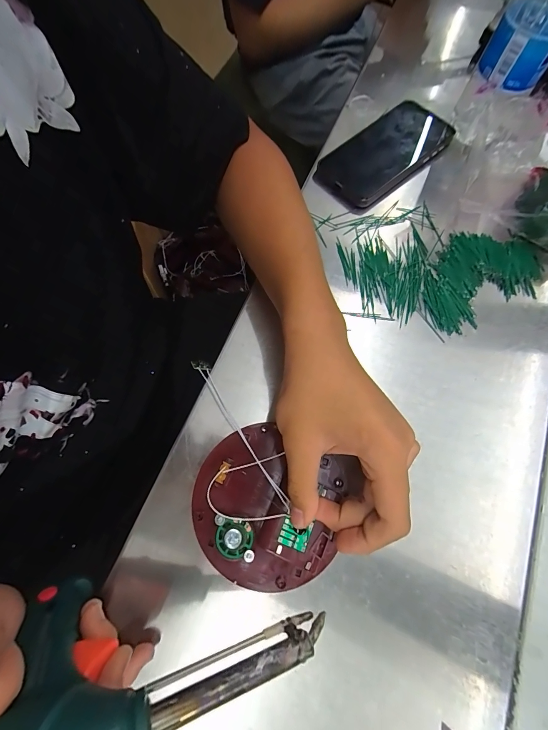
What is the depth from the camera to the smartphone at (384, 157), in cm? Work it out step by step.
Edges: (332, 195), (441, 118)
True size parallel to the image plane ≈ 15.5 cm
Size in pixels = √((441 - 332)² + (195 - 118)²) = 133 px
Focal length ≈ 320 px
Distance from the camera = focal length · true size / size in pixels = 320 · 15.5 / 133 = 37.3 cm
